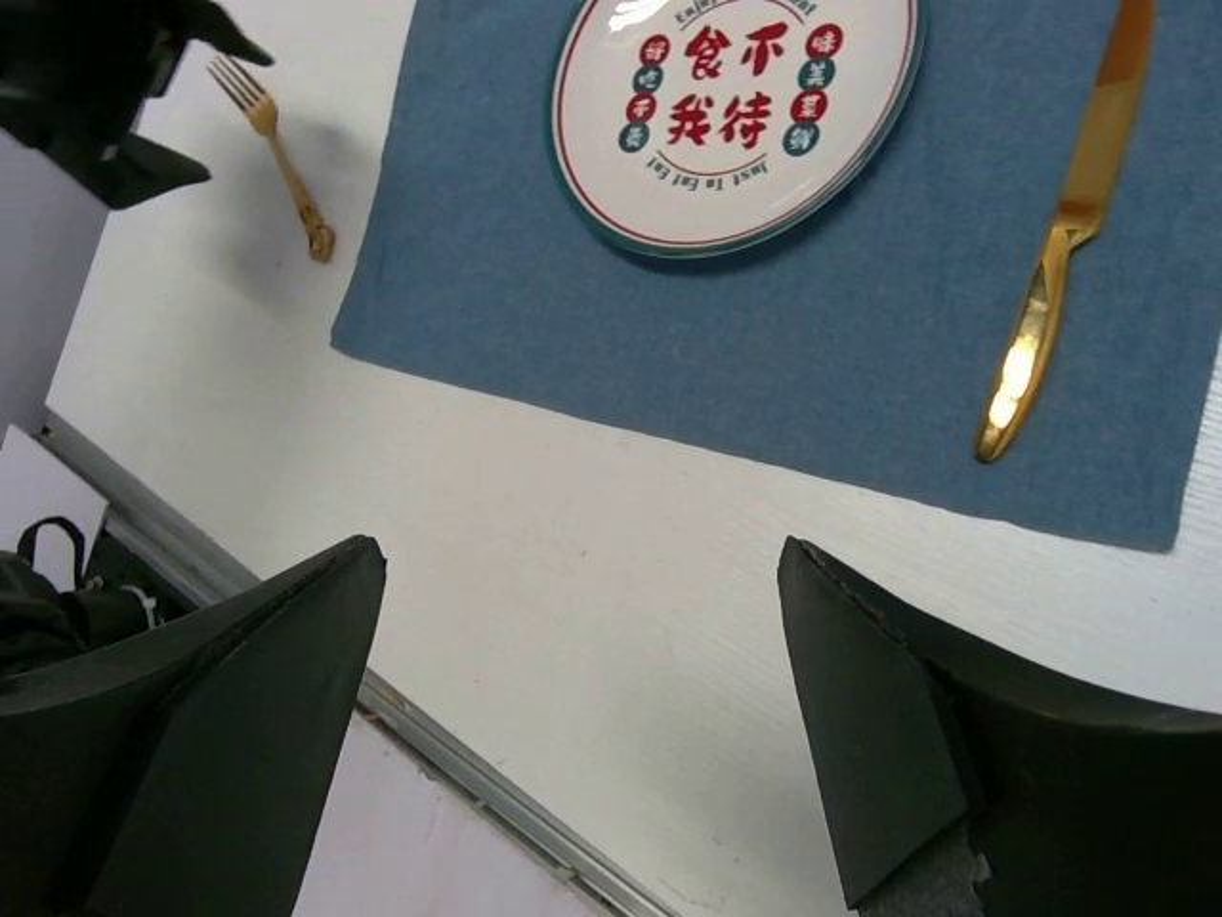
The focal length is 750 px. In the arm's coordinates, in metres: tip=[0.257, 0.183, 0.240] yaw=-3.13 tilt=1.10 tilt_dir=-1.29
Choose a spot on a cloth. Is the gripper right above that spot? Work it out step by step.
Cloth: at (833, 352)
Spot straight below the gripper: (825, 571)
Offset right in the image ≈ 0.008 m
Offset up in the image ≈ 0.103 m
Image right, in the arm's axes = (cos(yaw), sin(yaw)) = (cos(-3.13), sin(-3.13)) = (-1.000, -0.012)
Image up, in the arm's axes = (-sin(yaw), cos(yaw)) = (0.012, -1.000)
Move = offset right × image right + offset up × image up = 0.008 × (-1.000, -0.012) + 0.103 × (0.012, -1.000) = (-0.007, -0.103) m
New position = tip + move = (0.257, 0.183) + (-0.007, -0.103) = (0.250, 0.080) m
Length of the move = √((-0.007)² + (-0.103)²) = 0.103 m
Lined up (within 0.02 m)? 0.103 ≥ 0.02, so no
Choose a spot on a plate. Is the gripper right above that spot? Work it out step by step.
Plate: at (715, 119)
Spot straight below the gripper: (825, 571)
Offset right in the image ≈ -0.045 m
Offset up in the image ≈ 0.236 m
Image right, in the arm's axes = (cos(yaw), sin(yaw)) = (cos(-3.13), sin(-3.13)) = (-1.000, -0.012)
Image up, in the arm's axes = (-sin(yaw), cos(yaw)) = (0.012, -1.000)
Move = offset right × image right + offset up × image up = -0.045 × (-1.000, -0.012) + 0.236 × (0.012, -1.000) = (0.048, -0.235) m
New position = tip + move = (0.257, 0.183) + (0.048, -0.235) = (0.305, -0.052) m
Length of the move = √(0.048² + (-0.235)²) = 0.240 m
Lined up (within 0.02 m)? 0.240 ≥ 0.02, so no
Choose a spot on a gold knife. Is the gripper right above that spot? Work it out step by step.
Gold knife: at (1104, 132)
Spot straight below the gripper: (825, 571)
Offset right in the image ≈ 0.124 m
Offset up in the image ≈ 0.182 m
Image right, in the arm's axes = (cos(yaw), sin(yaw)) = (cos(-3.13), sin(-3.13)) = (-1.000, -0.012)
Image up, in the arm's axes = (-sin(yaw), cos(yaw)) = (0.012, -1.000)
Move = offset right × image right + offset up × image up = 0.124 × (-1.000, -0.012) + 0.182 × (0.012, -1.000) = (-0.122, -0.183) m
New position = tip + move = (0.257, 0.183) + (-0.122, -0.183) = (0.135, 0.000) m
Length of the move = √((-0.122)² + (-0.183)²) = 0.220 m
Lined up (within 0.02 m)? 0.220 ≥ 0.02, so no
